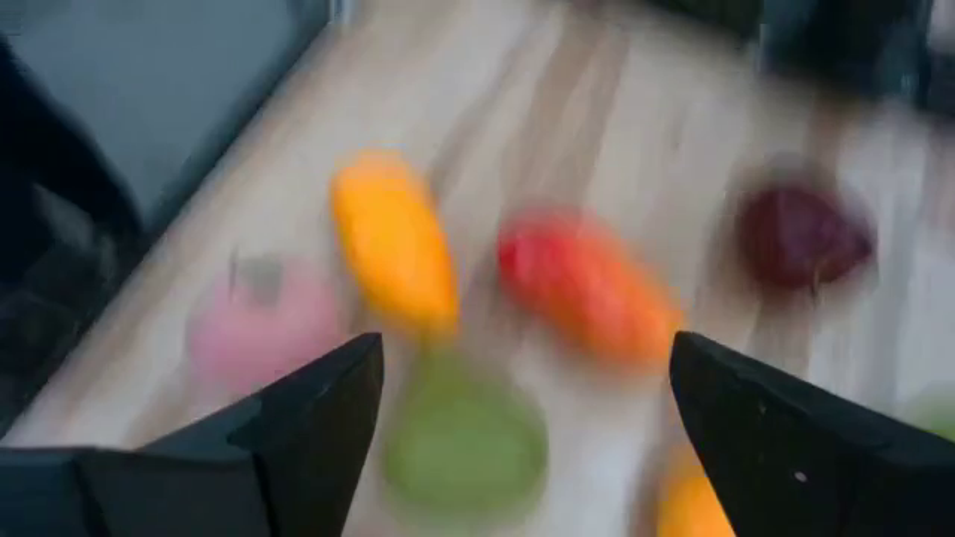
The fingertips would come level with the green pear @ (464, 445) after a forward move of 0.13 m.
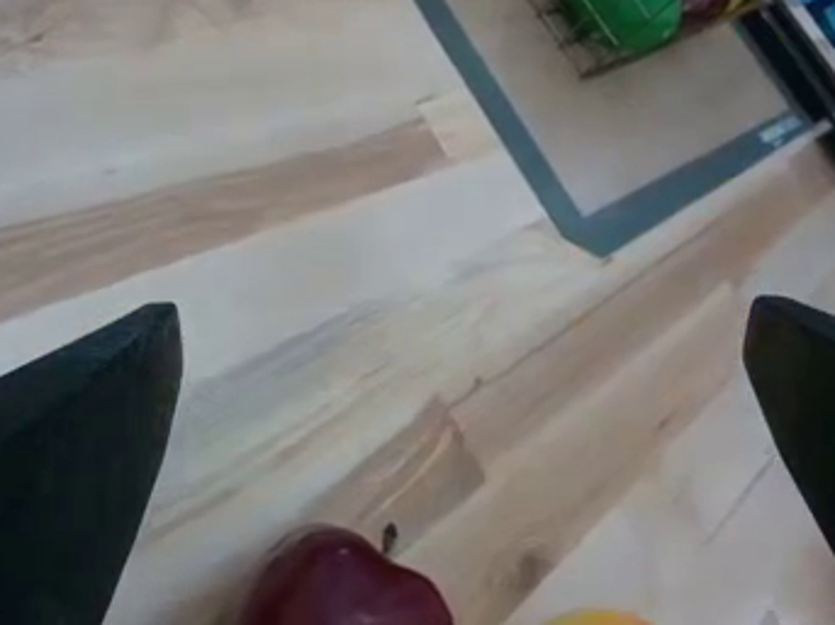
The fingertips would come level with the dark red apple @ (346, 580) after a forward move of 0.07 m.
